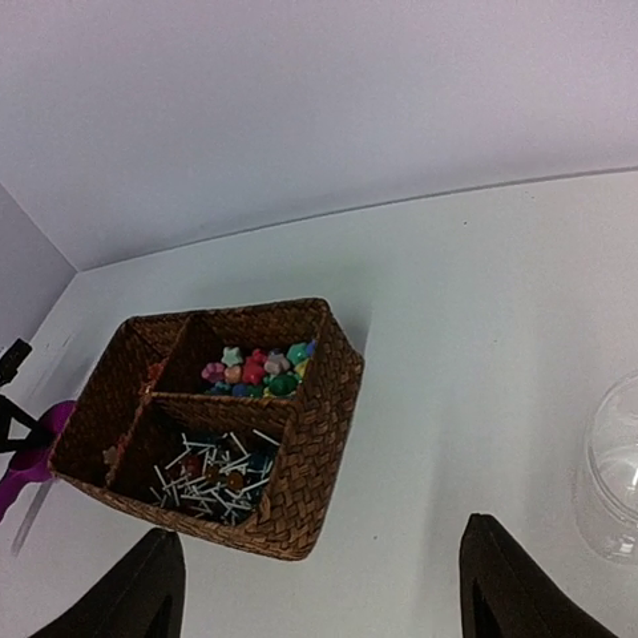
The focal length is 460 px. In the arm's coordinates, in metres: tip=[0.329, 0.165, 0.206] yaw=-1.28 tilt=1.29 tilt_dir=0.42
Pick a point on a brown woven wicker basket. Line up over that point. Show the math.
Brown woven wicker basket: pixel (180, 342)
Where the gripper would land: (453, 627)
Gap right in the picture ≈ -0.188 m
Gap up in the picture ≈ 0.249 m
Picture right, in the arm's axes = (cos(yaw), sin(yaw)) = (cos(-1.28), sin(-1.28)) = (0.287, -0.958)
Picture up, in the arm's axes = (-sin(yaw), cos(yaw)) = (0.958, 0.287)
Move = gap right * picture right + gap up * picture up = -0.188 * (0.287, -0.958) + 0.249 * (0.958, 0.287) = (0.185, 0.252) m
Goal = tip + move = (0.329, 0.165) + (0.185, 0.252) = (0.514, 0.417) m
Length of the move = sqrt(0.185^2 + 0.252^2) = 0.313 m
Lined up before moving (within 0.02 m)? 0.313 >= 0.02, so no
